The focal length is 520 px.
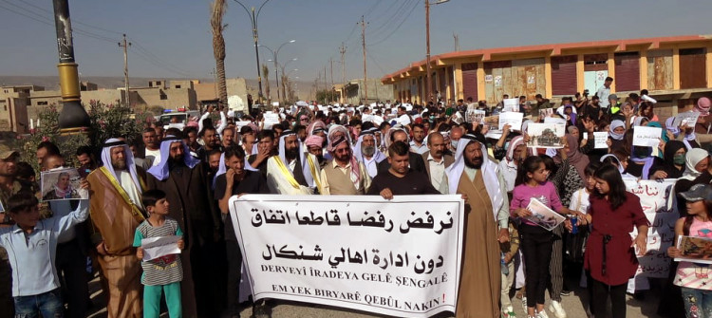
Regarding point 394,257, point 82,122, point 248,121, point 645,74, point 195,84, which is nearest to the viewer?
point 394,257

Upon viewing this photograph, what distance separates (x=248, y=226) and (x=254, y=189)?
1.16 ft

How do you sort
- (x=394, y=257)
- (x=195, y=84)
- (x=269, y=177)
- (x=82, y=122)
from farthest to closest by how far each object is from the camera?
1. (x=195, y=84)
2. (x=82, y=122)
3. (x=269, y=177)
4. (x=394, y=257)

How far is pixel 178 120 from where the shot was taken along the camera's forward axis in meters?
22.6

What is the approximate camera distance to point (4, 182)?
4.70 m

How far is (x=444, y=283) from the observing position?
4371 mm

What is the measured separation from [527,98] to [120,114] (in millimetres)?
21231

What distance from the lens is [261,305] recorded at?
517 centimetres

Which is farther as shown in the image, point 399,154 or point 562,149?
point 562,149

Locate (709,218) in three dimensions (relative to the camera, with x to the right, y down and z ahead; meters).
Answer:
(2.62, 0.44, 3.87)

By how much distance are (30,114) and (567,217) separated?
40.8 metres

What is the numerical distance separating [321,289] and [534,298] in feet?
6.25

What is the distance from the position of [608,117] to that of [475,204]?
8258mm

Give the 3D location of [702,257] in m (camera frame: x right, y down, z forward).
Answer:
(2.52, 0.72, 3.79)

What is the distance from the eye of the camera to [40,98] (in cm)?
4650

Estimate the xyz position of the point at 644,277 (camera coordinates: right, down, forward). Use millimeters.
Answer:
(2789, 1149, 5047)

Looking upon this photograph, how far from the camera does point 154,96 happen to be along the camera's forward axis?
2071 inches

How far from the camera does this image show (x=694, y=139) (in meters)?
7.23

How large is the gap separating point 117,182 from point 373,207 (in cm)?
224

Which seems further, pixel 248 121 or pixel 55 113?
pixel 248 121

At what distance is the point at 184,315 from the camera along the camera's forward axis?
4.80 metres

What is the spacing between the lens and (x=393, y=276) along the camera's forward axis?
14.6 ft
